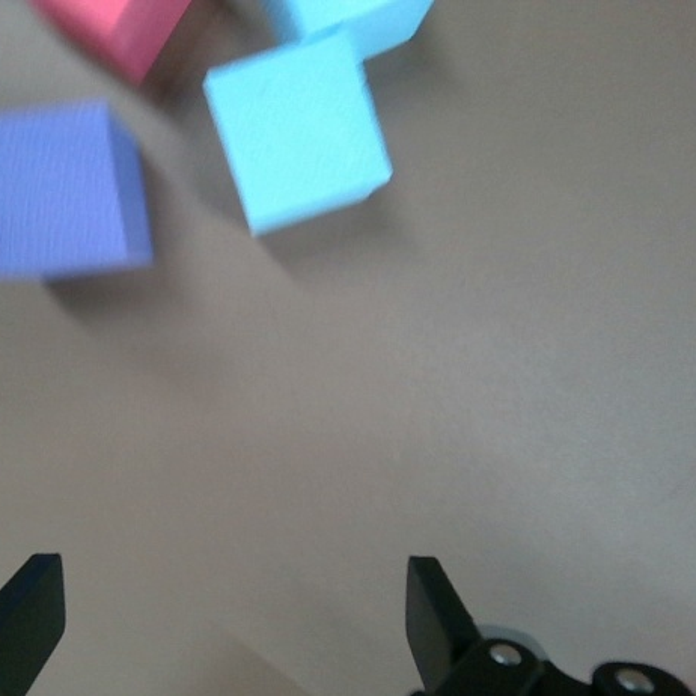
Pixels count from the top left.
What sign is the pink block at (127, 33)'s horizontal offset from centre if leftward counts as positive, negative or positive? Positive
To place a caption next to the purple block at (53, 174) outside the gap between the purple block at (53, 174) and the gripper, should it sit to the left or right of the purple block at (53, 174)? Left
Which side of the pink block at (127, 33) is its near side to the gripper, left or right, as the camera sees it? Right
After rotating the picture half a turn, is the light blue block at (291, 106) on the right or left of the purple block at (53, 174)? Left
